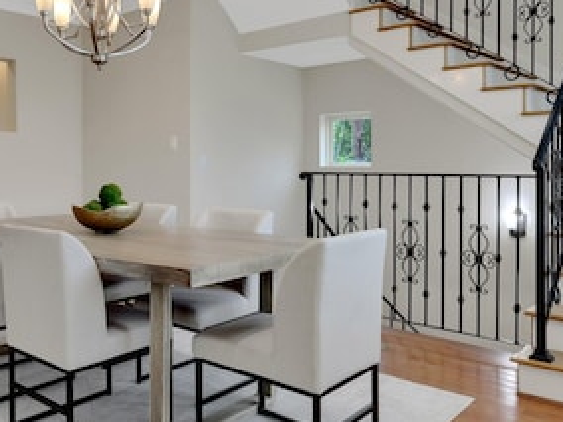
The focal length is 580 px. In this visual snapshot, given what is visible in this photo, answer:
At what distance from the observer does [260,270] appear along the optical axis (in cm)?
222

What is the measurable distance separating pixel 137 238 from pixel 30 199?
3280 mm

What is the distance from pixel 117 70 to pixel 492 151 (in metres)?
3.76

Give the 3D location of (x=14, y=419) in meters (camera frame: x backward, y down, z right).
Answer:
(-2.34, 0.90, -1.14)

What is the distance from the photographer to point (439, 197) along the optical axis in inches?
260

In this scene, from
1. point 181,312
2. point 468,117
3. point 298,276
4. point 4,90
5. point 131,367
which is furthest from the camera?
point 4,90

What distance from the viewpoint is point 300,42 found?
5373 millimetres

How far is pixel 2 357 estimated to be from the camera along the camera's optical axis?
3.04 m

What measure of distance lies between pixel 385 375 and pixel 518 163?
355cm

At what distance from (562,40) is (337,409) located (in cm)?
425

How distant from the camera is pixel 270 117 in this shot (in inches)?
248

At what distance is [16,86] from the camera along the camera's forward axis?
515cm

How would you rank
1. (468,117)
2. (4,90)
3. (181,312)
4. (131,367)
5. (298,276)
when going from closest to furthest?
(298,276), (181,312), (131,367), (468,117), (4,90)

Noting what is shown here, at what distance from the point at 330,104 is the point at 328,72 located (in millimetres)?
367

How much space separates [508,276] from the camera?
626cm

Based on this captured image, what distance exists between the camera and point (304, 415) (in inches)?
106

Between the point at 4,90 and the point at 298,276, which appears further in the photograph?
the point at 4,90

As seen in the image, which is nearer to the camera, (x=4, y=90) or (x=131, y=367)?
(x=131, y=367)

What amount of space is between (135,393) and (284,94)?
4.43m

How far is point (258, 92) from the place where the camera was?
6.09 metres

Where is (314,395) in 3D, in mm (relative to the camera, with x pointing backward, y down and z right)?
(-2012, 609, 90)

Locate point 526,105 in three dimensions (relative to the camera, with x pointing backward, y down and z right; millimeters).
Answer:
(-4593, -767, 1693)
